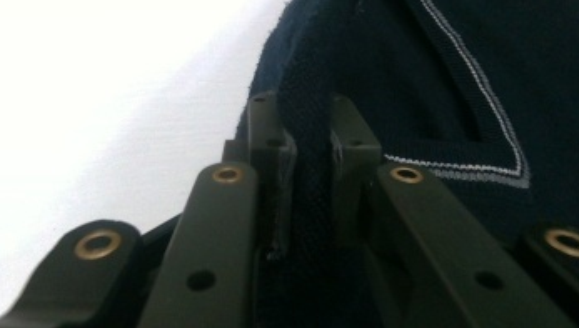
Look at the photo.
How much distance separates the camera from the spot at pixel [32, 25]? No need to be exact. 0.20 m or so.
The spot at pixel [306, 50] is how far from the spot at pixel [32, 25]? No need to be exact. I'd say 0.18 m.
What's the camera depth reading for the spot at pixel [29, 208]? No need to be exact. Its depth is about 0.15 m.
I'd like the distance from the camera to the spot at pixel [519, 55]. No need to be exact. About 0.22 m.
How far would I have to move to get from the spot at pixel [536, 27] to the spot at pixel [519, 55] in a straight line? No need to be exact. Close to 0.03 m.
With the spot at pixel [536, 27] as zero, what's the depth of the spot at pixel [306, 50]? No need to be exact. Depth difference is -0.13 m.
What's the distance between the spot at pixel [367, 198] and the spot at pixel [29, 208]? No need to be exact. Somewhere around 0.15 m.
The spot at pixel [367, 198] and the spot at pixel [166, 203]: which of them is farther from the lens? Probably the spot at pixel [166, 203].
